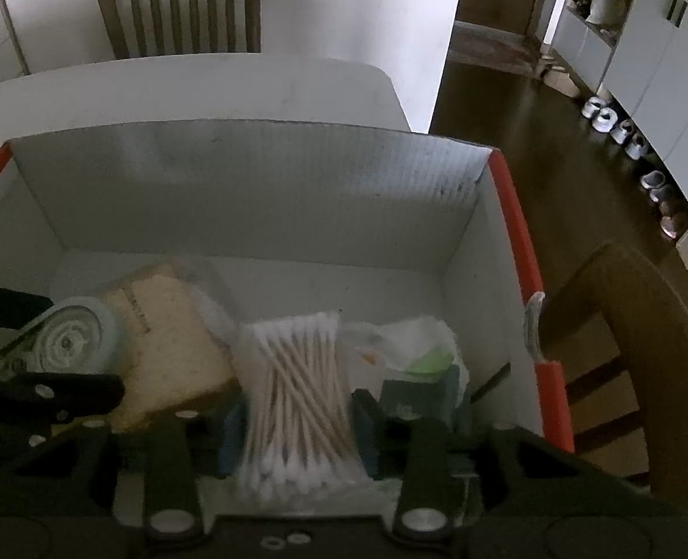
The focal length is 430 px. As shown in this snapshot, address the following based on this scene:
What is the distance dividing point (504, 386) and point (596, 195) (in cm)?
182.7

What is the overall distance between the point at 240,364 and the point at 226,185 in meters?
0.122

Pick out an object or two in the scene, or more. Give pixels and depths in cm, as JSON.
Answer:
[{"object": "white table", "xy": [194, 83], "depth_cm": 41.2}]

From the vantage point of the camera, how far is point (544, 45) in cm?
232.6

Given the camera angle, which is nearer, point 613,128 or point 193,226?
point 193,226

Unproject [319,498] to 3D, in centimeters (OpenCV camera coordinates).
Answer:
(-0.7, 6.9, 12.3)

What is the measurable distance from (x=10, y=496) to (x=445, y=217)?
235mm

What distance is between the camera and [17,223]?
0.207 m

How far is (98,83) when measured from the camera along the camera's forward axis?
0.412m

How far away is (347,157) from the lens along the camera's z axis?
0.695 ft

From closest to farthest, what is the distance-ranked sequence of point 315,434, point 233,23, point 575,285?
1. point 315,434
2. point 575,285
3. point 233,23

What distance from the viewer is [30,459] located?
62 millimetres

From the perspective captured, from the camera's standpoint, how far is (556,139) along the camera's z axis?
1803mm

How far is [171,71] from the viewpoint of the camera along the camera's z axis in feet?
1.394

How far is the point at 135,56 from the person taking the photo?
100.1 centimetres

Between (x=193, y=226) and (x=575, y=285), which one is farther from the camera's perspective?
(x=575, y=285)

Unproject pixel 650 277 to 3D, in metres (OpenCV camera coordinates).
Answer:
(0.257, -0.005, 0.288)

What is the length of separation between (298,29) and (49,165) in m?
1.044
